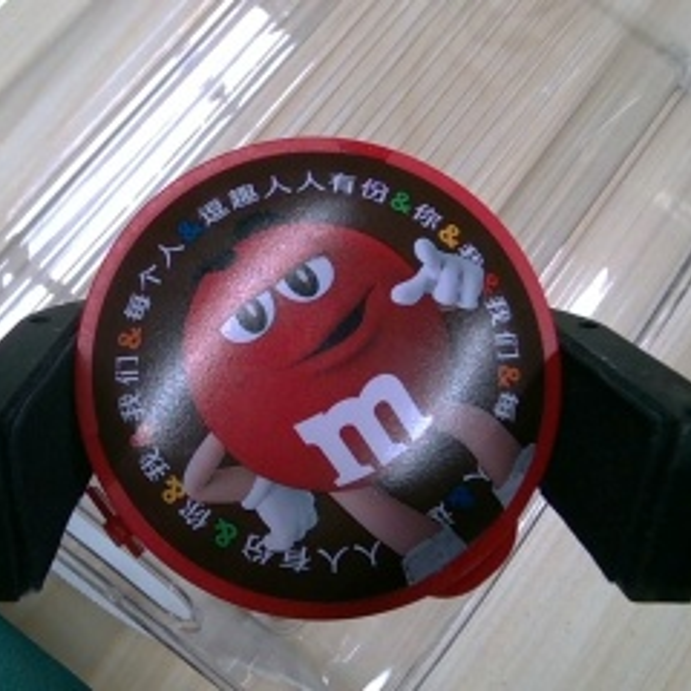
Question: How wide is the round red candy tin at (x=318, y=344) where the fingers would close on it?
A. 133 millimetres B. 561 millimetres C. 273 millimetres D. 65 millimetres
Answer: D.

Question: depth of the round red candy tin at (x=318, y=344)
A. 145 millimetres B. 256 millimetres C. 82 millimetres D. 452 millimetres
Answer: C.

